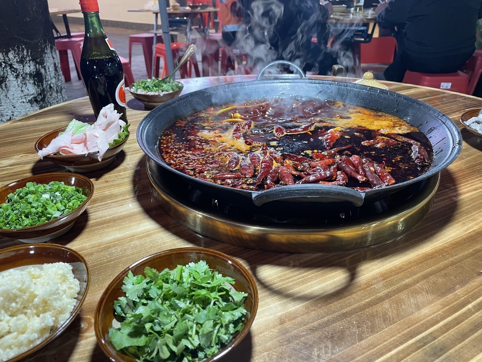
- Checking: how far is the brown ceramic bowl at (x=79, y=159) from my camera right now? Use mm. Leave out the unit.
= 575
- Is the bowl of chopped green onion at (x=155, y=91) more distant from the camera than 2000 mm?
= No.
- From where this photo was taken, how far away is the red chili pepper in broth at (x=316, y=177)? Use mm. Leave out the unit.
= 521
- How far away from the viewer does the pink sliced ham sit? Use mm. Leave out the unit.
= 584
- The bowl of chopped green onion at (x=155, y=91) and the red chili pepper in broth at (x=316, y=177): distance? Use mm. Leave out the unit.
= 424
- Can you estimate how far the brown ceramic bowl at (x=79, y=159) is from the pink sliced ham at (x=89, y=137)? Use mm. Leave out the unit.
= 33
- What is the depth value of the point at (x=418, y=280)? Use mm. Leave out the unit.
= 432
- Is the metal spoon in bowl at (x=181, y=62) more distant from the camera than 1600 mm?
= No.
